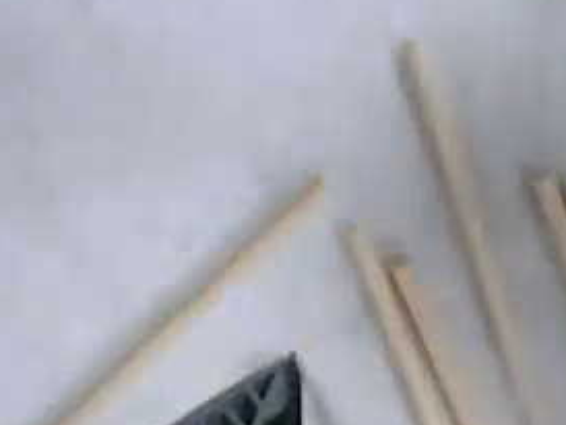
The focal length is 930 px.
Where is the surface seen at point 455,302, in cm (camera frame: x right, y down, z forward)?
(4.4, 2.3, 23.4)

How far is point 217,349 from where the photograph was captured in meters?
0.24

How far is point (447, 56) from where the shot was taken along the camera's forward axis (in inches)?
8.67

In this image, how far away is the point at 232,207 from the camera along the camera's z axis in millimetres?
235

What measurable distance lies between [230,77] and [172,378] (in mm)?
81

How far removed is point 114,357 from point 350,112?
90mm

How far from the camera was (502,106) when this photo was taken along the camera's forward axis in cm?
22.1

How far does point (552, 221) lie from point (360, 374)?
0.208 feet

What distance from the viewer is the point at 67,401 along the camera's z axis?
0.25m

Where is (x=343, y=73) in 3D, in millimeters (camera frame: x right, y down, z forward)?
(15, -34, 224)

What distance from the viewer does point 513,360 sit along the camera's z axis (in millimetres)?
236

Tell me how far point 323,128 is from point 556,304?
0.07 metres

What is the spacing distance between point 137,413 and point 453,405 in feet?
0.28

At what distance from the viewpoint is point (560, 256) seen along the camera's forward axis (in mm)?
227

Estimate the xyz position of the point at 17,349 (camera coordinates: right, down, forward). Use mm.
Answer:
(-70, 36, 252)

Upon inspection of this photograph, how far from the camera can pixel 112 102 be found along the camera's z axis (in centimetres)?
23.4

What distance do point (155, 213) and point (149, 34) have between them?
0.04m

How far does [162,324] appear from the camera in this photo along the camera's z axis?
24.6 centimetres
